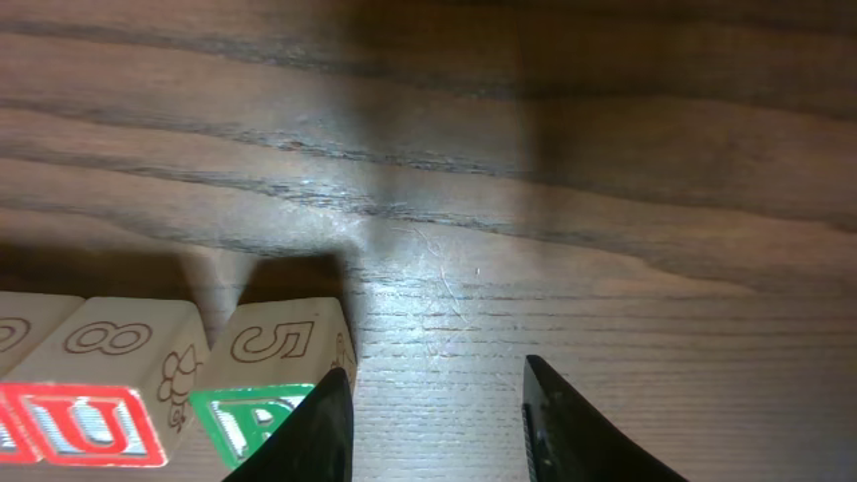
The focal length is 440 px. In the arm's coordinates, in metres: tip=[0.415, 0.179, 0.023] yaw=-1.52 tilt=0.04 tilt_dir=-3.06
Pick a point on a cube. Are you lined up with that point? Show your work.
Cube: at (284, 342)
Spot straight below the gripper: (424, 313)
Gap right in the image ≈ -0.034 m
Gap up in the image ≈ 0.004 m
Image right, in the arm's axes = (cos(yaw), sin(yaw)) = (cos(-1.52), sin(-1.52)) = (0.051, -0.999)
Image up, in the arm's axes = (-sin(yaw), cos(yaw)) = (0.999, 0.051)
Move = gap right × image right + gap up × image up = -0.034 × (0.051, -0.999) + 0.004 × (0.999, 0.051) = (0.002, 0.034) m
Target = tip + move = (0.415, 0.179) + (0.002, 0.034) = (0.417, 0.213) m
Length of the move = √(0.002² + 0.034²) = 0.034 m
Lined up (within 0.02 m)? 0.034 ≥ 0.02, so no
